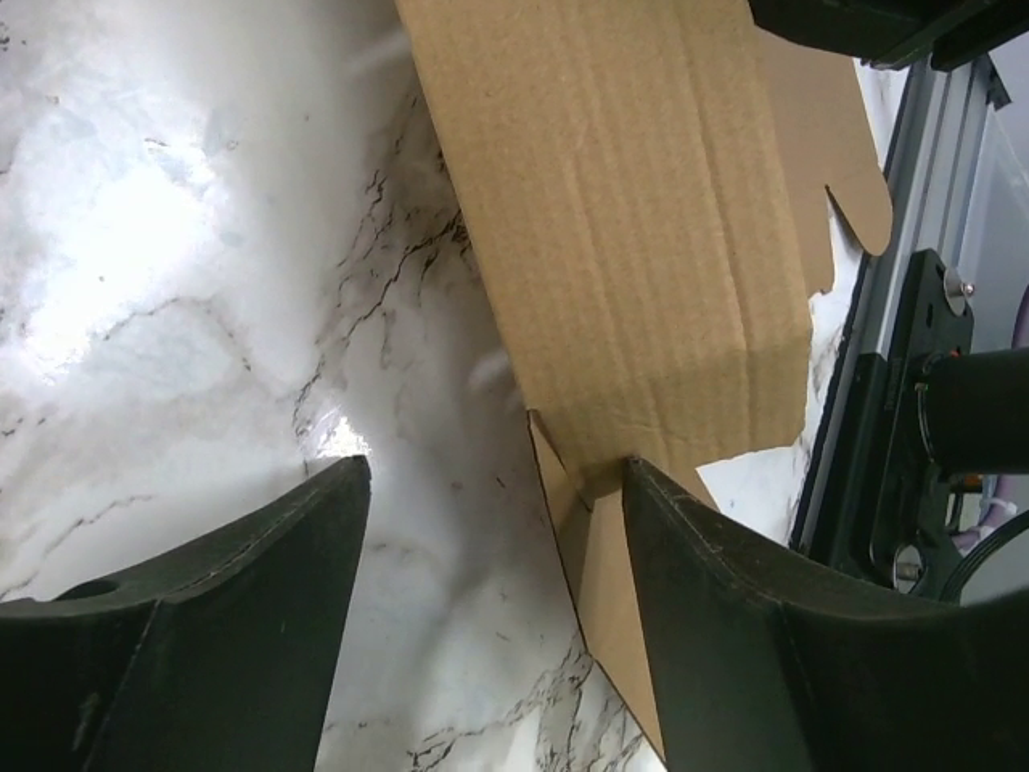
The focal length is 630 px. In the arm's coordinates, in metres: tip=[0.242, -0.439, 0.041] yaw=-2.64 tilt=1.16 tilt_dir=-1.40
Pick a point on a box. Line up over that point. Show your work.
Box: at (645, 151)
Where the gripper would land: (442, 477)
Offset right in the image ~ -0.010 m (measured in the arm's xy plane; from this camera angle, the point appears right of the landing spot)
Offset up in the image ~ 0.049 m
Image right, in the arm's axes = (cos(yaw), sin(yaw)) = (cos(-2.64), sin(-2.64)) = (-0.877, -0.481)
Image up, in the arm's axes = (-sin(yaw), cos(yaw)) = (0.481, -0.877)
Move = offset right * image right + offset up * image up = -0.010 * (-0.877, -0.481) + 0.049 * (0.481, -0.877) = (0.032, -0.038) m
New position = tip + move = (0.242, -0.439) + (0.032, -0.038) = (0.274, -0.477) m
Distance to move = sqrt(0.032**2 + (-0.038)**2) = 0.050 m
Lined up already (within 0.02 m)? 0.050 >= 0.02, so no
